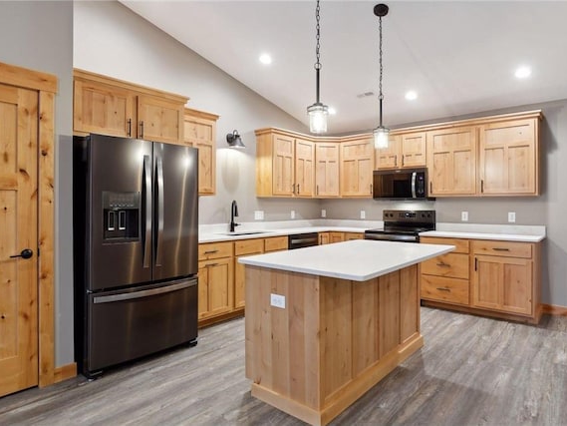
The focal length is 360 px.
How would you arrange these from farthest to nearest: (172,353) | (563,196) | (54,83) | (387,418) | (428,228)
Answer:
1. (428,228)
2. (563,196)
3. (172,353)
4. (54,83)
5. (387,418)

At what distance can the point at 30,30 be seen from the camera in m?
2.55

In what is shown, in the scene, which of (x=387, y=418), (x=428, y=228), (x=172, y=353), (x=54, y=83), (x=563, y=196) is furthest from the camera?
(x=428, y=228)

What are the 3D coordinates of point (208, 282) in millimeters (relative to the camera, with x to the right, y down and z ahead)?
(-774, 725, 3788)

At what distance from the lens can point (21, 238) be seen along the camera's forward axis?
8.37 ft

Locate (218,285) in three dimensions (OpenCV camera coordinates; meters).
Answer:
(-0.69, 0.78, 3.89)

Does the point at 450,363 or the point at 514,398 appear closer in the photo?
the point at 514,398

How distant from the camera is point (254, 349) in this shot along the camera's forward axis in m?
2.44

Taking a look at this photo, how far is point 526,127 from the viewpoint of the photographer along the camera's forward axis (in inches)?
160

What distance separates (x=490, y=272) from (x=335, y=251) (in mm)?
2386

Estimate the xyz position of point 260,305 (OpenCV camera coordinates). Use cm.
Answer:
(-15, 61, 238)

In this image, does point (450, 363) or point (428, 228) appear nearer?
point (450, 363)

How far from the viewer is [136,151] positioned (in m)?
2.92

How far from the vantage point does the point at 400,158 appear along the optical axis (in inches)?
200

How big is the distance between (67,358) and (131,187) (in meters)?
1.36

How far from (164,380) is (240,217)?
2.59m

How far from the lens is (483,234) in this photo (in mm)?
4247

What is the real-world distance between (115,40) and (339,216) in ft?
13.2

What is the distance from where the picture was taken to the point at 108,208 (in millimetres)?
2806

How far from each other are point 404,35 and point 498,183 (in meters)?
2.09

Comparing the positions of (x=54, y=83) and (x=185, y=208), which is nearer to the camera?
(x=54, y=83)

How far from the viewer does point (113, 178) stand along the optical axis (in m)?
2.81

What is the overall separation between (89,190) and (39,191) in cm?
31
